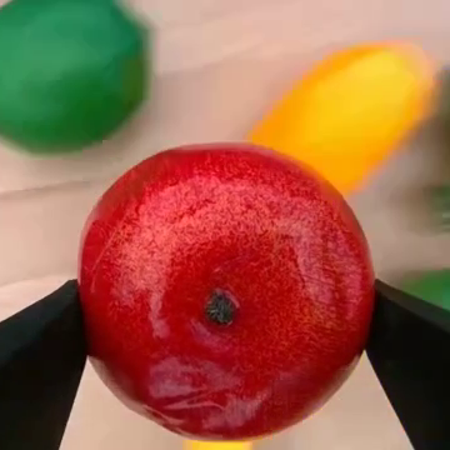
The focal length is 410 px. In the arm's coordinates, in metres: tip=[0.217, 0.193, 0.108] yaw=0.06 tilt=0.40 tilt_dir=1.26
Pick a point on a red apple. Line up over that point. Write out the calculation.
Red apple: pixel (228, 274)
Spot straight below the gripper: (223, 299)
Gap right in the picture ≈ -0.005 m
Gap up in the picture ≈ 0.009 m
Picture right, in the arm's axes = (cos(yaw), sin(yaw)) = (cos(0.06), sin(0.06)) = (0.998, 0.060)
Picture up, in the arm's axes = (-sin(yaw), cos(yaw)) = (-0.060, 0.998)
Move = gap right × picture right + gap up × picture up = -0.005 × (0.998, 0.060) + 0.009 × (-0.060, 0.998) = (-0.006, 0.009) m
New position = tip + move = (0.217, 0.193) + (-0.006, 0.009) = (0.211, 0.202) m
Distance to move = √((-0.006)² + 0.009²) = 0.011 m
Lined up to begin with (within 0.02 m)? 0.011 < 0.02, so yes
